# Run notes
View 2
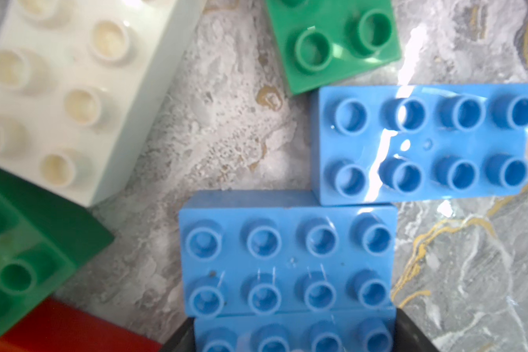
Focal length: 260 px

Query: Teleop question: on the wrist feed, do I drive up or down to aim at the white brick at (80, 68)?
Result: up
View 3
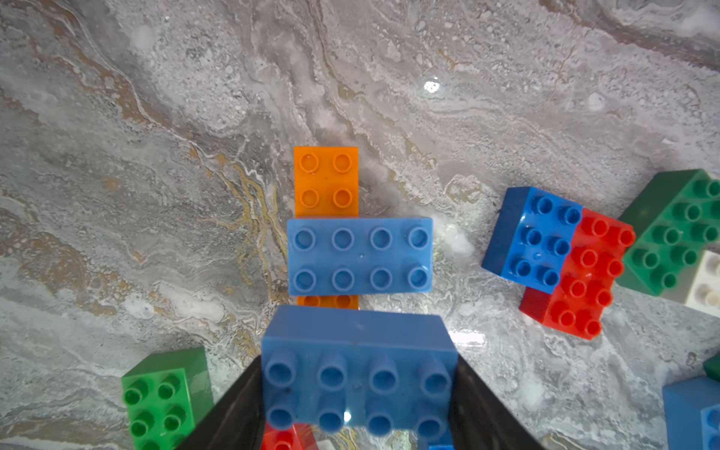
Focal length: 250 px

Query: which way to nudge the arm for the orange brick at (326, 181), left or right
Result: left
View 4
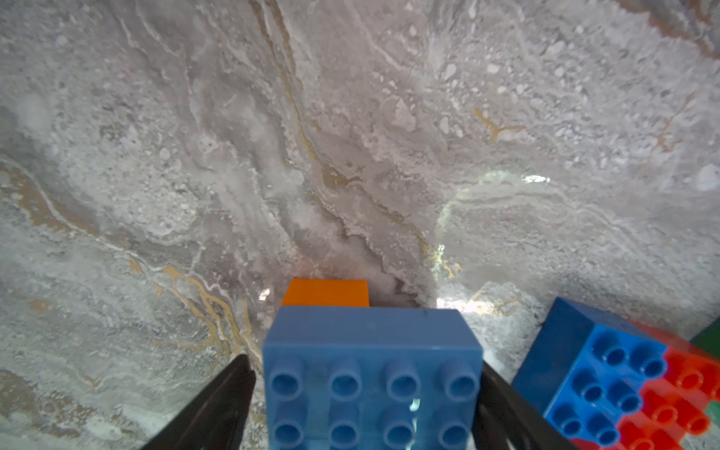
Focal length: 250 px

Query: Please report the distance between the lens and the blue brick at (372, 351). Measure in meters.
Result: about 0.075 m
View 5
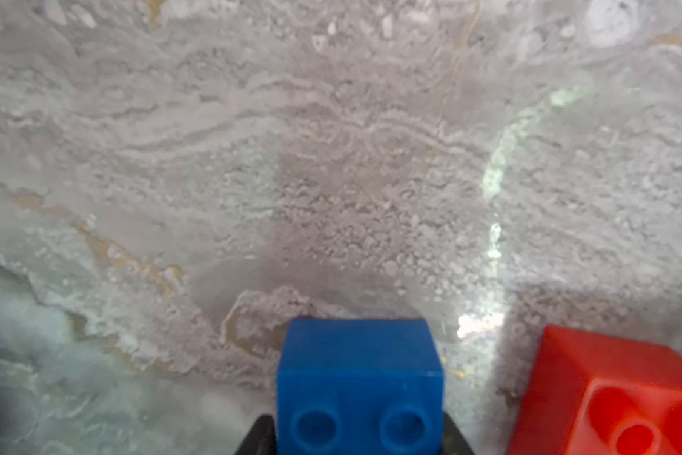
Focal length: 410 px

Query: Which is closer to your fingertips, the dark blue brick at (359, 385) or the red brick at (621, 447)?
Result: the dark blue brick
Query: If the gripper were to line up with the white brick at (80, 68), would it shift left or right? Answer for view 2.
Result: left
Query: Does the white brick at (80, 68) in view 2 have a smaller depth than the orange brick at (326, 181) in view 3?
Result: yep
